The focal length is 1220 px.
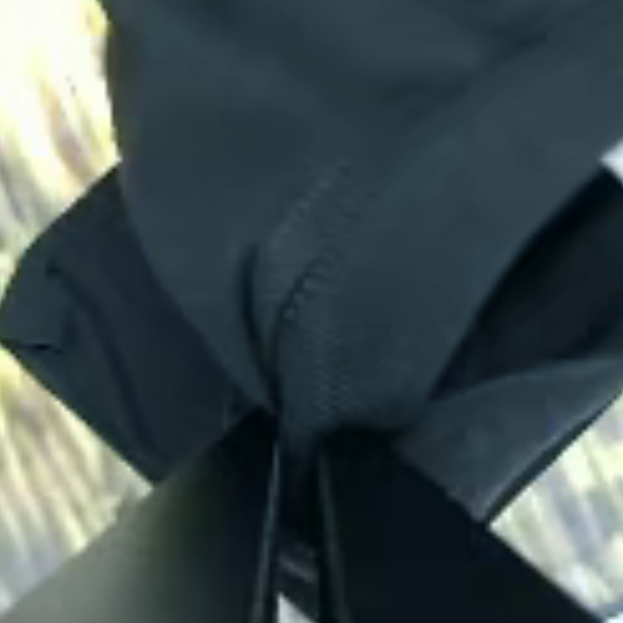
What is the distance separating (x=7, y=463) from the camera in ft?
1.146

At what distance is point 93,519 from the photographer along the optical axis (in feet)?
1.156

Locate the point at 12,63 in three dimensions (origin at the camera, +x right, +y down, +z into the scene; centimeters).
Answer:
(-8.4, -7.0, 33.8)

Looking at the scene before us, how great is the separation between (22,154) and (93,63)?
0.033 metres

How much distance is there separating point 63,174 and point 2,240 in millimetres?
26

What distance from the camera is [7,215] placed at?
1.121ft

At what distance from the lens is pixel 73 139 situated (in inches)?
13.40

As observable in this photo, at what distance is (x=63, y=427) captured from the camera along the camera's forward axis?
350 mm

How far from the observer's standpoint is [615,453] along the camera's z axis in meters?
0.359

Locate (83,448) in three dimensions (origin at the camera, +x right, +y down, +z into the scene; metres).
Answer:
(-0.066, 0.039, 0.351)

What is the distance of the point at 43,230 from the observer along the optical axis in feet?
1.121

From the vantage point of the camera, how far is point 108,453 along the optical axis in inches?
13.86

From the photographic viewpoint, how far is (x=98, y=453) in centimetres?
35.1

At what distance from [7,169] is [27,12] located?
4.5cm

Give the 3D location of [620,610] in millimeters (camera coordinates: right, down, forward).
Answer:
(90, 88, 364)

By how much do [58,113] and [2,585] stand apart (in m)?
0.137
